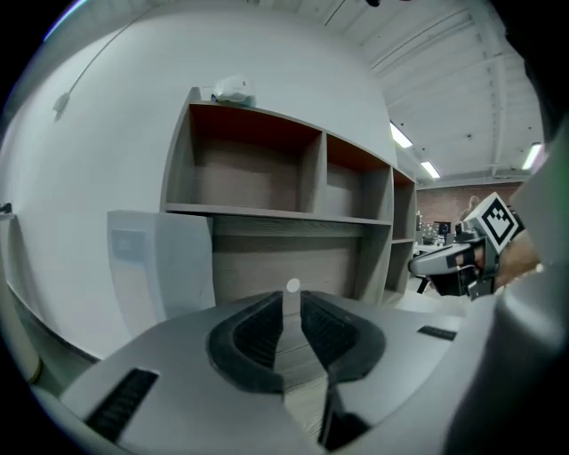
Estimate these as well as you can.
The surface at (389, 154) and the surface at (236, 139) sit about 804 millimeters from each other.
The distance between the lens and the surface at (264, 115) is 236 millimeters.
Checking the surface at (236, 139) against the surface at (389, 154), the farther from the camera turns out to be the surface at (389, 154).
